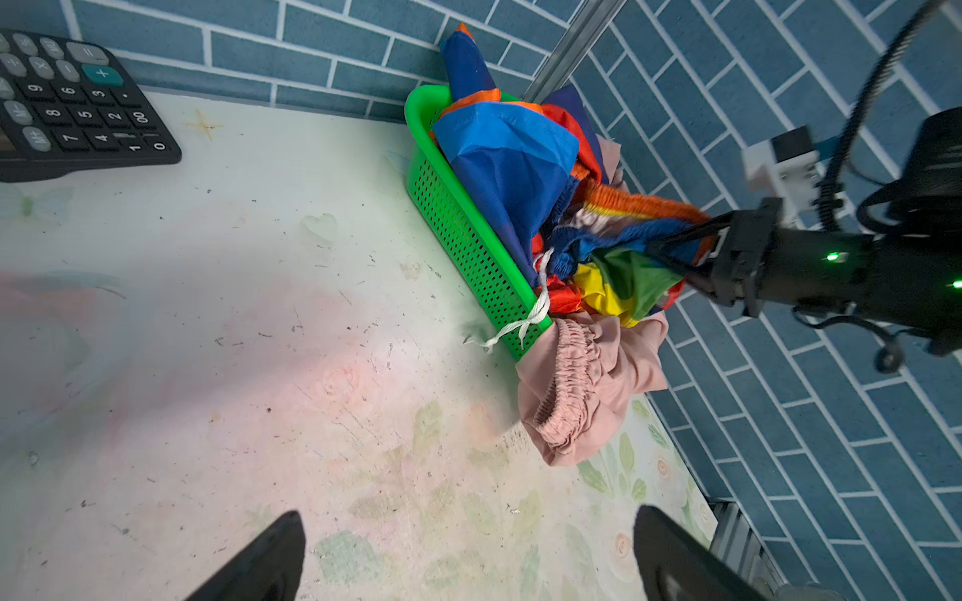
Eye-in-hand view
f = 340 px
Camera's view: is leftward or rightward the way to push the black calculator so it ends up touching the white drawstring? rightward
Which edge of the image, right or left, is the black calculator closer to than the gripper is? left
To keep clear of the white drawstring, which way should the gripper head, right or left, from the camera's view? left
